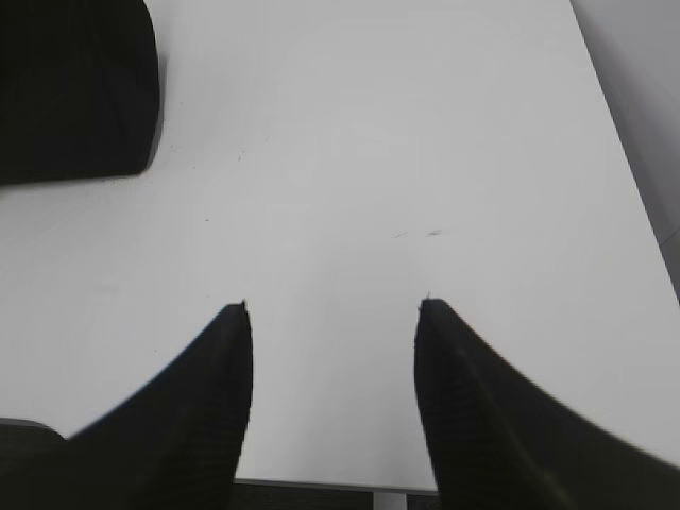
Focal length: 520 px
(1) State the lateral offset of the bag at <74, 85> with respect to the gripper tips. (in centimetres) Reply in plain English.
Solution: Laterally, the bag at <74, 85> lies away from the gripper tips by 16.4 cm left.
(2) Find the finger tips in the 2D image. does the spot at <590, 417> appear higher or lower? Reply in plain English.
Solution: In the 2D image, the spot at <590, 417> appears lower than the finger tips.
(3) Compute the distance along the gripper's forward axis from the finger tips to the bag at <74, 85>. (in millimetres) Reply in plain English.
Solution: Only counting the approach direction, the bag at <74, 85> is forward of the fingertip plane by 252 mm.
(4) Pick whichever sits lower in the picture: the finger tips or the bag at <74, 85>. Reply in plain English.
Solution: The finger tips are lower in the picture.
